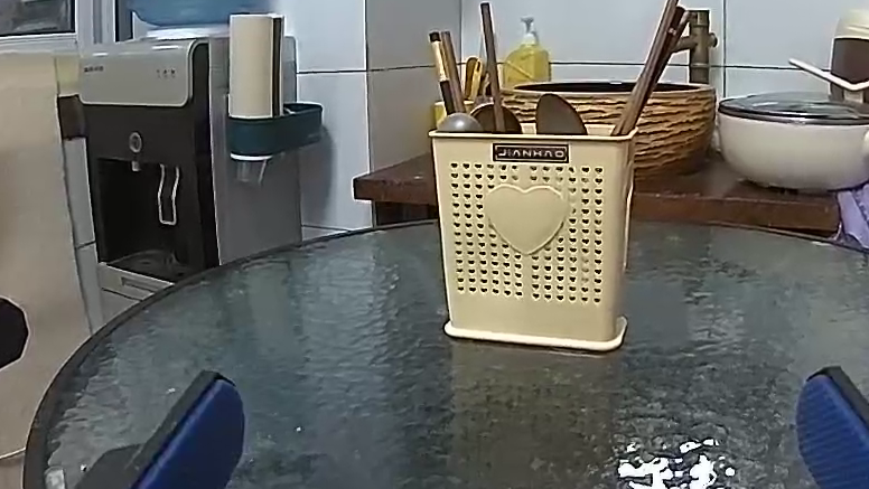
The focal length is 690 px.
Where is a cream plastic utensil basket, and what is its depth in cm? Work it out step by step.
Location: (533, 215)
Opposite edges: (442, 232), (626, 242)
Apparent size = √((626 − 442)² + (242 − 232)²) = 184 px
Actual size ≈ 13.4 cm
Depth = focal length × actual size / apparent size = 690 × 13.4 / 184 = 50.2 cm
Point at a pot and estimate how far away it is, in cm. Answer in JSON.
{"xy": [783, 140], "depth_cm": 94.9}
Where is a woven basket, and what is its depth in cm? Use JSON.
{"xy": [676, 120], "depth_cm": 107.6}
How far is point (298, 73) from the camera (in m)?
1.260
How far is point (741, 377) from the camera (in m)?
0.438
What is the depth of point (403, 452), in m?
0.357
